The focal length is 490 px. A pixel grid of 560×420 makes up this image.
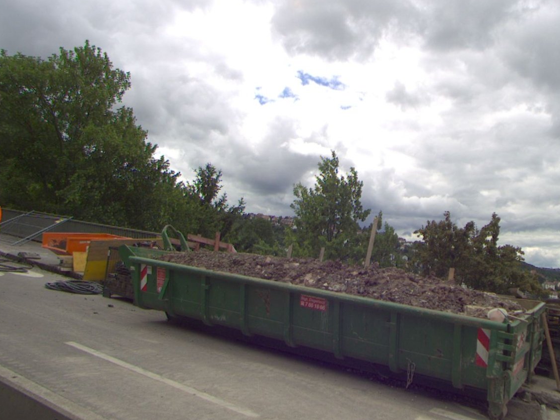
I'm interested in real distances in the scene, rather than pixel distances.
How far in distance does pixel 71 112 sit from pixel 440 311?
2306cm

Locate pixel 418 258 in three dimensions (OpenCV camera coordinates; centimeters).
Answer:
(509, 168, 1738)

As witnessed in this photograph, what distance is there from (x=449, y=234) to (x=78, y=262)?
1099 centimetres

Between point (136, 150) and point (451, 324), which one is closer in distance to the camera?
point (451, 324)

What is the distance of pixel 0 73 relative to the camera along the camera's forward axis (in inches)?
948

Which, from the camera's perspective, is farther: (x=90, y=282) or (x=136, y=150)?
(x=136, y=150)

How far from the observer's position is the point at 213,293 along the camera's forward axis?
7.10m

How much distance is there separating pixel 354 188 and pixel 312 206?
2038mm

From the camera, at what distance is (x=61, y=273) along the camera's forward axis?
13.5 metres

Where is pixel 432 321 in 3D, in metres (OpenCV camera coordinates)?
(1.64, 1.15, 5.03)

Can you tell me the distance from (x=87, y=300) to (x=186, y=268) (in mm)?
3296

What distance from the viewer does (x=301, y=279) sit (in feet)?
21.6

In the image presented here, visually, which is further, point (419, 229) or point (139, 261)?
point (419, 229)

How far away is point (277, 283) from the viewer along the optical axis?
677 cm

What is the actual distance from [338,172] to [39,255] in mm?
11495

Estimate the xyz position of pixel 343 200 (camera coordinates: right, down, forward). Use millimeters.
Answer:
(2493, -347, 18915)

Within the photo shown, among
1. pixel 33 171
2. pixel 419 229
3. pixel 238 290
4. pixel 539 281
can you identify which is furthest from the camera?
pixel 33 171

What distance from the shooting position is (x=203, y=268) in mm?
7449

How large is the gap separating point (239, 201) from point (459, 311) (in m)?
29.4

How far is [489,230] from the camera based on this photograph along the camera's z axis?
55.9 feet

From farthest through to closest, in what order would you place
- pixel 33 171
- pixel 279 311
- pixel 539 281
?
pixel 33 171, pixel 539 281, pixel 279 311

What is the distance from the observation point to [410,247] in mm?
17760

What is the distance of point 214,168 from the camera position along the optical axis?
1405 inches
